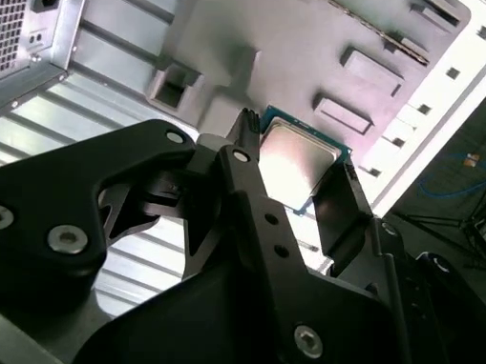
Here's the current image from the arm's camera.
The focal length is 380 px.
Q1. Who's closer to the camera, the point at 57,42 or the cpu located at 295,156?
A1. the cpu located at 295,156

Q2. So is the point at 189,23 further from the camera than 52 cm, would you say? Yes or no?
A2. no

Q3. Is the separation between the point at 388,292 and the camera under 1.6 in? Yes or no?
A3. no

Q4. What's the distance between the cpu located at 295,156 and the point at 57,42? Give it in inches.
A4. about 11.0 in

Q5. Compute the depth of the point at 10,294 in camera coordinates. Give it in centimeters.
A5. about 6.3 cm

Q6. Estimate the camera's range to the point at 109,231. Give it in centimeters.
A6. about 9.6 cm

